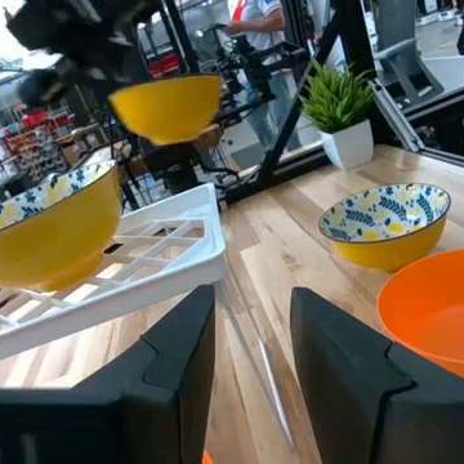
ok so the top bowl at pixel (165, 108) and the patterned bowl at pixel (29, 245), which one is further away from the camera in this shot the top bowl
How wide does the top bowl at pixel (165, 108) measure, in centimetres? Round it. 6 cm
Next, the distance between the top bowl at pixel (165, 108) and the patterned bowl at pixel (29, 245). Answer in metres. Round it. 0.23 m
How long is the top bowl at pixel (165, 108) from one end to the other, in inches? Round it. 4 in
